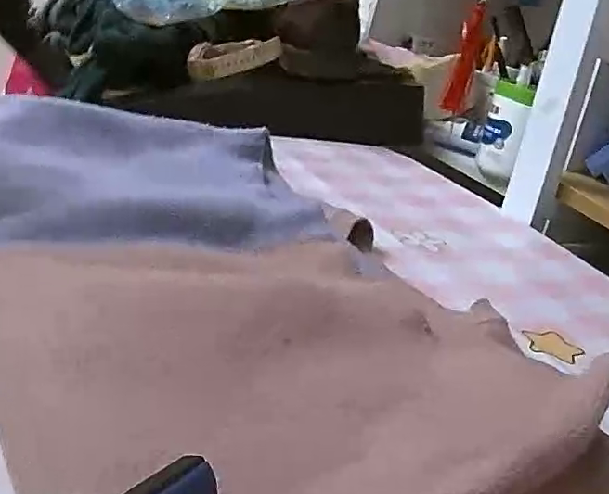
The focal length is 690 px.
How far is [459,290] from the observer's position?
1.297 feet

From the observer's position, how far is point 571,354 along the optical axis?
0.344 meters

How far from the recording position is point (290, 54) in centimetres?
69.4

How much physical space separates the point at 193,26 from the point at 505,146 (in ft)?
1.137

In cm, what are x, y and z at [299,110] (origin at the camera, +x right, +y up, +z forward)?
(-0.7, 13.4, 67.6)

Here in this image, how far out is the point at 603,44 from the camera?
0.507 m

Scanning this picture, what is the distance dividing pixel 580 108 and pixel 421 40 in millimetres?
435

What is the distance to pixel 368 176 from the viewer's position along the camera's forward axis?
1.947ft

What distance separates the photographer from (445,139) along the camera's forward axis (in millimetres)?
775

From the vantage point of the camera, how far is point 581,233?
56.8cm

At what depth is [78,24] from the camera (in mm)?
795

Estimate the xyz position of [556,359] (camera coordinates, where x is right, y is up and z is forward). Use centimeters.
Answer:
(12.8, -5.7, 33.4)

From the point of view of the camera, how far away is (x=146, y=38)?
65.1 centimetres

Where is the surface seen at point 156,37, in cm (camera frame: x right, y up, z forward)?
(-15.1, 20.7, 65.8)
